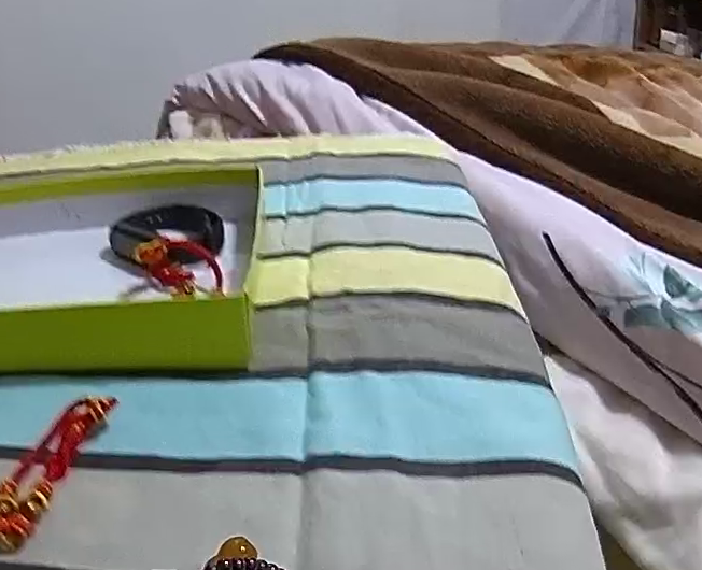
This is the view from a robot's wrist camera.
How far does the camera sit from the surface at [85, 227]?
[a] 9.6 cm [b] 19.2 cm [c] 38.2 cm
c
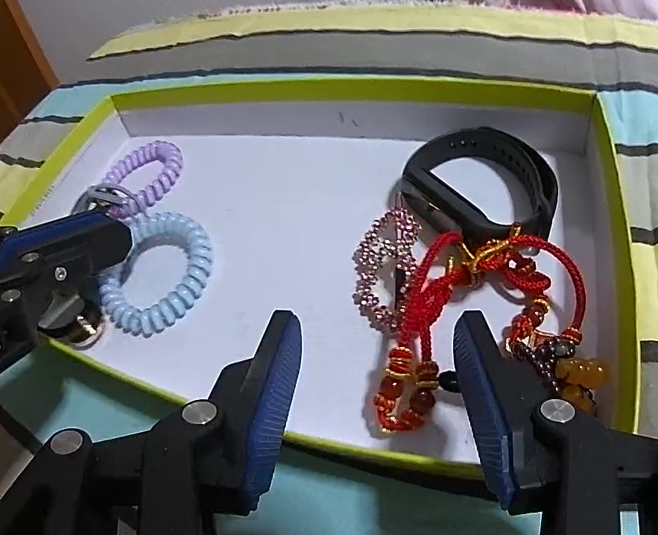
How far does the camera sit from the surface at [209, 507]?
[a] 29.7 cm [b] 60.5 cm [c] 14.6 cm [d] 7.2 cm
d
